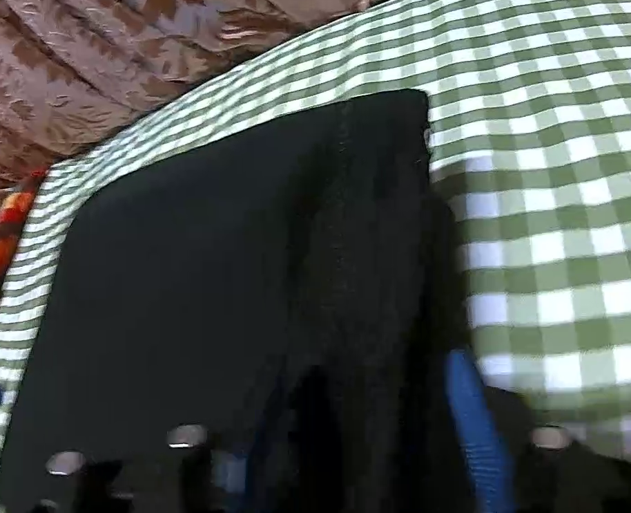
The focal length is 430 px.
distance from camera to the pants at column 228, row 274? Approx. 17.0 cm.
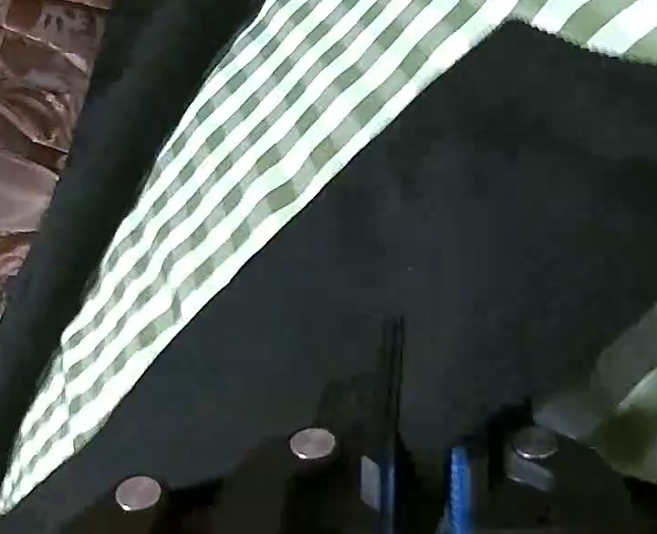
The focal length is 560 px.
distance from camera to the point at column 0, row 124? Approx. 42.4 cm.
